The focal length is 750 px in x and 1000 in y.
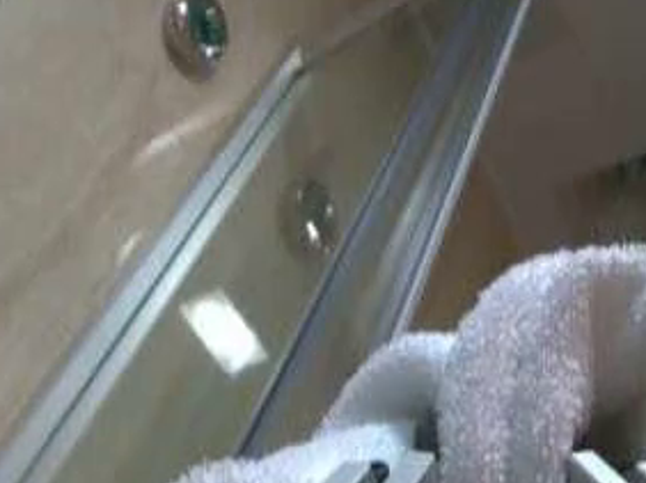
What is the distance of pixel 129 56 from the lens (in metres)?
1.031

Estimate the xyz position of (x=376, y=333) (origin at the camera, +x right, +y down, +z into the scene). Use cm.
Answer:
(4.4, 5.3, 59.3)

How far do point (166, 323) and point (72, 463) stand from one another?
0.541ft

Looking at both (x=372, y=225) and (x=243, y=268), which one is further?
(x=243, y=268)

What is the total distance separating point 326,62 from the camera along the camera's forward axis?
3.991 feet

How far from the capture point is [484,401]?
186 mm

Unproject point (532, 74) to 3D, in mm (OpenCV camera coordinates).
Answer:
(397, -239, 1362)

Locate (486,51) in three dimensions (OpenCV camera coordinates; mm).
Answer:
(186, -162, 822)

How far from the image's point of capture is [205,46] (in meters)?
1.113

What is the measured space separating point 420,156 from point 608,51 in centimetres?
73.2

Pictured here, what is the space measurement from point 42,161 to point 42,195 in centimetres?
3.1

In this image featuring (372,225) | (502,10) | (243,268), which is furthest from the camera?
(243,268)

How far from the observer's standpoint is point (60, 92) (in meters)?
0.957

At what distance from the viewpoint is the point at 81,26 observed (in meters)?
0.992

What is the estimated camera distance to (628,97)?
1304mm

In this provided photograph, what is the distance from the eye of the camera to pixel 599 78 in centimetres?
131.2

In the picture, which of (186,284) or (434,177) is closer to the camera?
(434,177)

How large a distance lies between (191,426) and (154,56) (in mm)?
380

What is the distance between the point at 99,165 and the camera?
97.5 cm

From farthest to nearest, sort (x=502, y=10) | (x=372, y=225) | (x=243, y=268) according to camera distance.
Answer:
(x=243, y=268) → (x=502, y=10) → (x=372, y=225)

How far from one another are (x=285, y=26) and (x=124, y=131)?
34.2 cm

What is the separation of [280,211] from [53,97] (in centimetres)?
32.9
